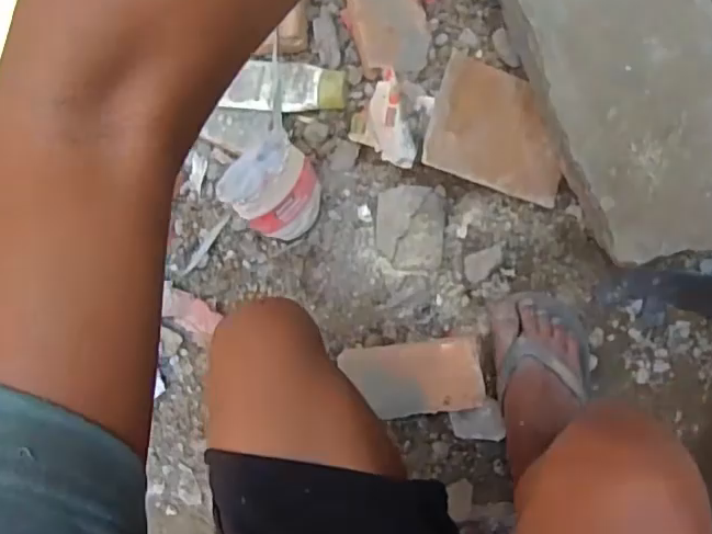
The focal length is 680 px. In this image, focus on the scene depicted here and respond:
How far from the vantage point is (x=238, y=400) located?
524 millimetres

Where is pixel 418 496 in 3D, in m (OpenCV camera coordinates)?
(0.044, 0.195, 0.555)

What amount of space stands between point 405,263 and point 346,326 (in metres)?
0.10

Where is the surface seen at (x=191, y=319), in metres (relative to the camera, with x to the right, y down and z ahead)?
(-0.200, 0.064, 0.795)

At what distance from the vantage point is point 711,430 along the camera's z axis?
0.70m

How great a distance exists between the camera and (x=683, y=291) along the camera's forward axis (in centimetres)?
69.8

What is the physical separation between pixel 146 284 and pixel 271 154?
551 millimetres

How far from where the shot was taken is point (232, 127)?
0.73 m

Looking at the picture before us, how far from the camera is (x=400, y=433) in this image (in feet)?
2.53

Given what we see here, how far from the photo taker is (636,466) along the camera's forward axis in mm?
276

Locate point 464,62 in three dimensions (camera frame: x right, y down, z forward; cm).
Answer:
(10.8, -21.3, 67.8)

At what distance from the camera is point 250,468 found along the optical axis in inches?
20.65

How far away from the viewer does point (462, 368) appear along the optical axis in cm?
69.6

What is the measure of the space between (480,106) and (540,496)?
0.47 meters

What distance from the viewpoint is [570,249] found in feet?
2.35
